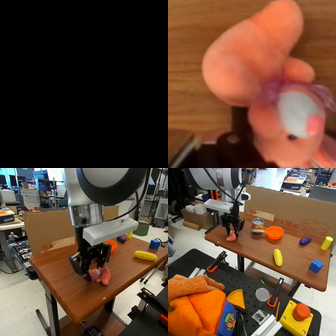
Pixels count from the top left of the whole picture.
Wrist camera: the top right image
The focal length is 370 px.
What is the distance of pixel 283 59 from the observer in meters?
0.158

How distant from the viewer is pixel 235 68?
0.476ft

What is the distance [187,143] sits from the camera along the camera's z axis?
0.120 m

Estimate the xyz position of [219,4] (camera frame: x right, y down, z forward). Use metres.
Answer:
(-0.015, -0.037, 0.171)

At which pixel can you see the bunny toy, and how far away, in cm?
(251, 56), 14.9 cm

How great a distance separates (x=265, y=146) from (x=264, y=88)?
0.023 m

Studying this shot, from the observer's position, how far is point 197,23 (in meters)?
0.174

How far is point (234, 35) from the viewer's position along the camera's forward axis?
0.497 ft

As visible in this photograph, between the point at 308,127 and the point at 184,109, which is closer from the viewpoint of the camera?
the point at 308,127

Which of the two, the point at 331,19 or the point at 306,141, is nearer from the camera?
the point at 306,141

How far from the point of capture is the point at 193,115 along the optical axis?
184mm

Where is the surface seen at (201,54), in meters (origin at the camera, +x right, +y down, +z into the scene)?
(-0.025, -0.014, 0.177)

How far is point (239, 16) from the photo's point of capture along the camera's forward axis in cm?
17.2

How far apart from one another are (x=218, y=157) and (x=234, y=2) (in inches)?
3.13

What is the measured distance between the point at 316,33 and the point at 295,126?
5.1cm

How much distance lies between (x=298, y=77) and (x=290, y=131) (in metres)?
0.026

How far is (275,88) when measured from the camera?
0.151 metres
